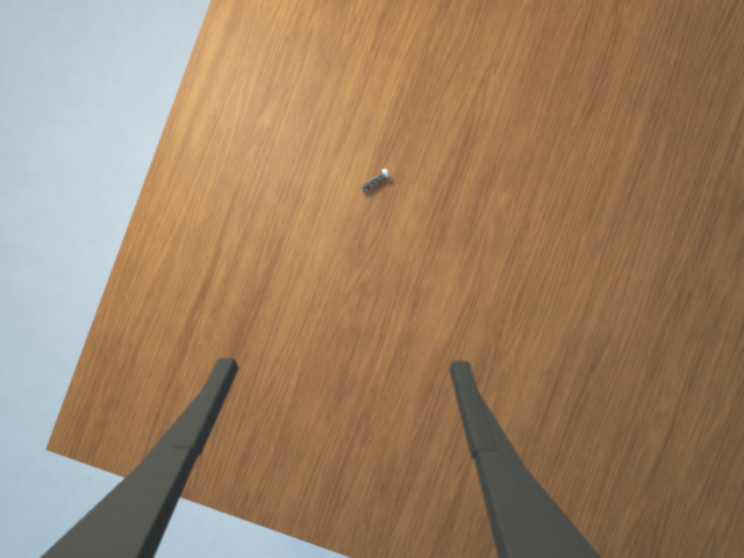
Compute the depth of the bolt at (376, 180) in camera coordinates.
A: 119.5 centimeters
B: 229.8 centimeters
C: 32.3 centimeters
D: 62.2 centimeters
C
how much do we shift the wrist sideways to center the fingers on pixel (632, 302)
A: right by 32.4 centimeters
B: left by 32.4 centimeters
A
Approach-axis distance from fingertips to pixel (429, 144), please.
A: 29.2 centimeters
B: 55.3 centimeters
A
